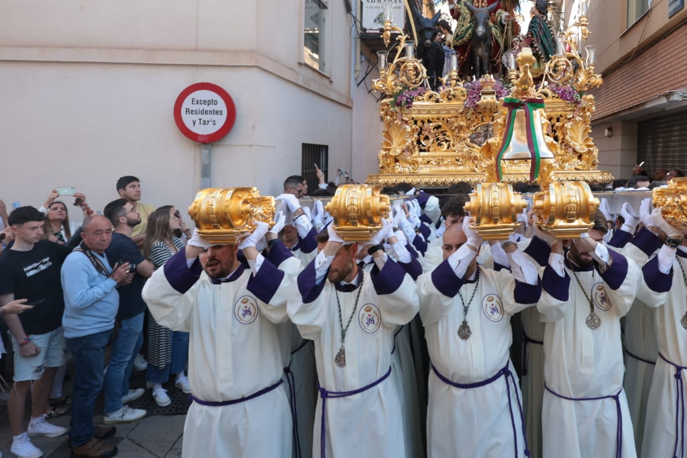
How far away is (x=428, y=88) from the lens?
682 centimetres

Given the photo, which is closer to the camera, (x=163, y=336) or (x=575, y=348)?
(x=575, y=348)

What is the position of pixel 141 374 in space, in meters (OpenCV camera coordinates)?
(-1.92, 1.39, 6.75)

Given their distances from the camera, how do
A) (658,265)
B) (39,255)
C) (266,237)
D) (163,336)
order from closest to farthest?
(658,265), (266,237), (39,255), (163,336)

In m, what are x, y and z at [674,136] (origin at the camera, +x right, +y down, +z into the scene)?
(5.26, -1.45, 9.18)

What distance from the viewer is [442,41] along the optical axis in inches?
341

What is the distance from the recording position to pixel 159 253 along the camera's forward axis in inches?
228

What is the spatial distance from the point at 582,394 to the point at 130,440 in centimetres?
362

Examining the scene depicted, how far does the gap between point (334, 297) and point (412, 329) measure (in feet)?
4.14

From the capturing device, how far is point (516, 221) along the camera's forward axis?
2.87 m

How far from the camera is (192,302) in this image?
11.6 ft

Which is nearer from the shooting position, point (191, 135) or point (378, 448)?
point (378, 448)

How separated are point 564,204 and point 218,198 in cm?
166

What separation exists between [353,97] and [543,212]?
10.6 m

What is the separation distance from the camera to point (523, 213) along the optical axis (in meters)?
2.94

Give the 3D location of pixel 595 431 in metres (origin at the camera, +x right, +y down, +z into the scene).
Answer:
(1.31, 1.05, 3.19)

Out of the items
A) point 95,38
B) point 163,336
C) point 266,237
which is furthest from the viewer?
point 95,38

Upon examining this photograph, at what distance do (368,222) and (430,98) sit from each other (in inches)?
163

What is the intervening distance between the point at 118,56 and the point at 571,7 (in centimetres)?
1808

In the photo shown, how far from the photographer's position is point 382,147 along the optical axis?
6.92m

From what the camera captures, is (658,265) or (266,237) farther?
(266,237)

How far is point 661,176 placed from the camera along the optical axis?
7.70 meters

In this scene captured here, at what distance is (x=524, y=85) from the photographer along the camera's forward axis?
429 centimetres
